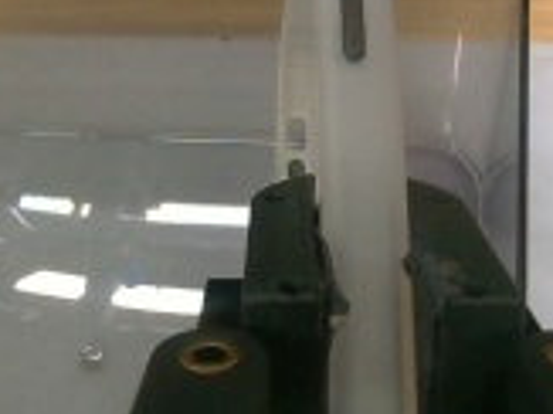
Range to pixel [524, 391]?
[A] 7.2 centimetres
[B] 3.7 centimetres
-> [A] 7.2 centimetres
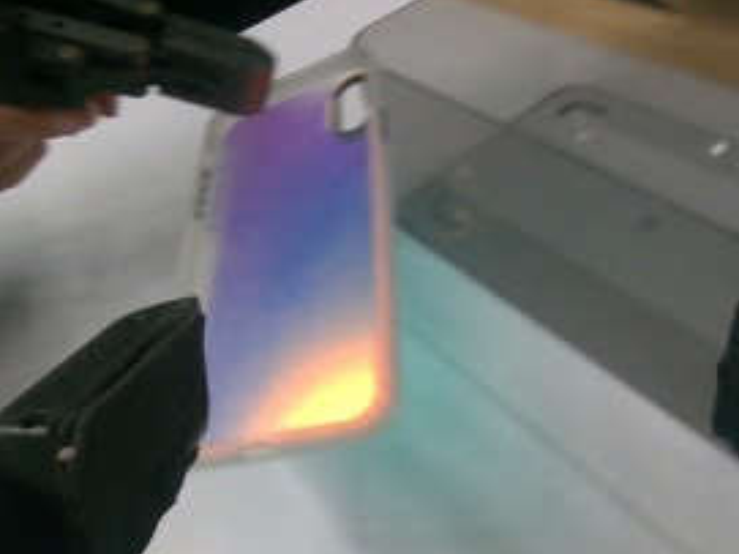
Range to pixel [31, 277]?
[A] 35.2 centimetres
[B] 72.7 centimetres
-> [A] 35.2 centimetres
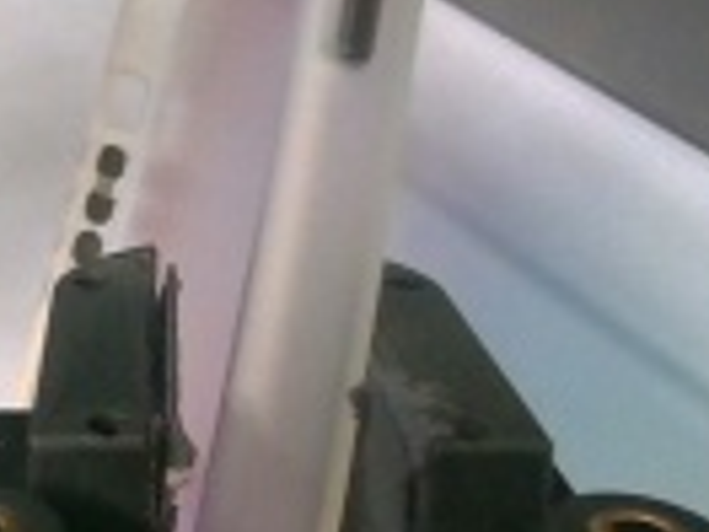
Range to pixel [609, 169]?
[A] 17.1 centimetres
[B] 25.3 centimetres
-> [B] 25.3 centimetres
